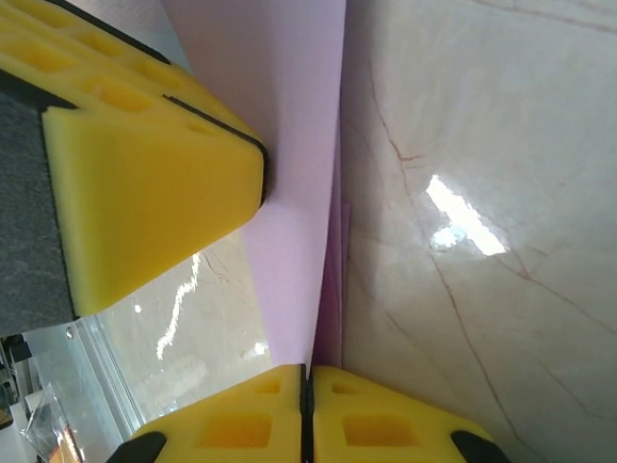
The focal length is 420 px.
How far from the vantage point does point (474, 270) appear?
61 millimetres

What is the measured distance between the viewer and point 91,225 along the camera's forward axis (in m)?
0.062

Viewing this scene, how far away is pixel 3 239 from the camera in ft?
0.198

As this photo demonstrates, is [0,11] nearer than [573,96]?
No

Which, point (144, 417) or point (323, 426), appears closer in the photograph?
point (323, 426)

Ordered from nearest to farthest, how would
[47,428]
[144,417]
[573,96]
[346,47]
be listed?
[573,96] < [346,47] < [144,417] < [47,428]

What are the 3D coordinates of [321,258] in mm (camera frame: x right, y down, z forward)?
(2, 5, 80)

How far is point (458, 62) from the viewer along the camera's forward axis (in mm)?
56

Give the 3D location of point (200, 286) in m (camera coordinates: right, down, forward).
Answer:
(-0.034, 0.017, 0.133)

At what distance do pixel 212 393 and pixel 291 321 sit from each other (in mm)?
73

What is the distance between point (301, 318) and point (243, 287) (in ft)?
0.093

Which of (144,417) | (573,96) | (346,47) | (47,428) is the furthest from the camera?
(47,428)

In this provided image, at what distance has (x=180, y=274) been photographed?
14.3cm

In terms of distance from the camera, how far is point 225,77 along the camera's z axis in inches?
3.53

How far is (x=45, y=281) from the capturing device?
0.065m

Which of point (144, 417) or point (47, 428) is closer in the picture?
point (144, 417)

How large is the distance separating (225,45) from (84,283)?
5.5cm

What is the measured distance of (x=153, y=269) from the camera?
0.073 meters

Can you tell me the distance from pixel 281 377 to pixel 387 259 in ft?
0.105

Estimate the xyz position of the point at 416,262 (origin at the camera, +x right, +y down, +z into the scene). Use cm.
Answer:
(1.8, 0.5, 6.9)

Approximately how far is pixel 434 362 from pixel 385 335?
0.010 meters

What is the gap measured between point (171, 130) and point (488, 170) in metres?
0.048

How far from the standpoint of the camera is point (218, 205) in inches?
3.04
